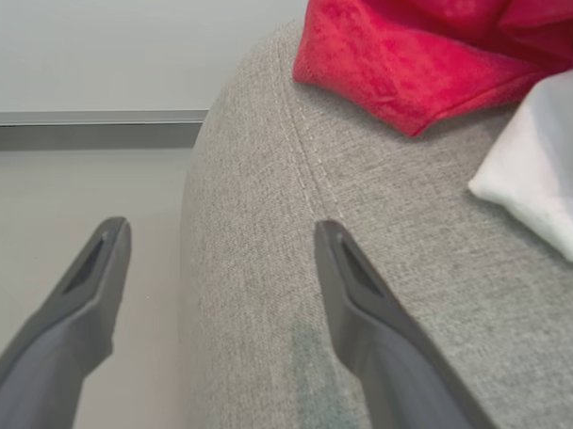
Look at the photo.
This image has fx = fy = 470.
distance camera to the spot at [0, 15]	43.2 cm
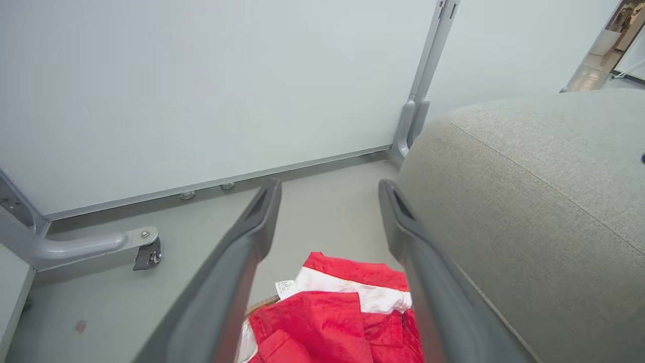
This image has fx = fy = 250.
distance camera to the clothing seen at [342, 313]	31.1 cm
